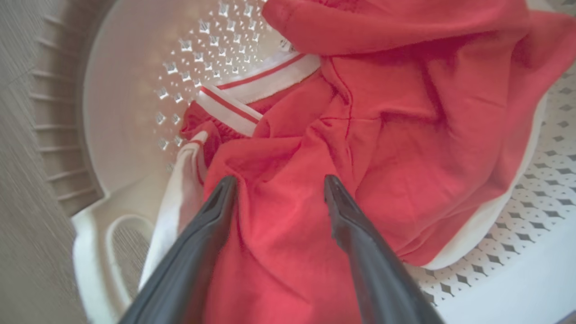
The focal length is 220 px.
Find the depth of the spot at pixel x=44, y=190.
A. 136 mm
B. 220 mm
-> B
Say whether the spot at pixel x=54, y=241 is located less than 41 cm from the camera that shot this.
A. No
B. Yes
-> B
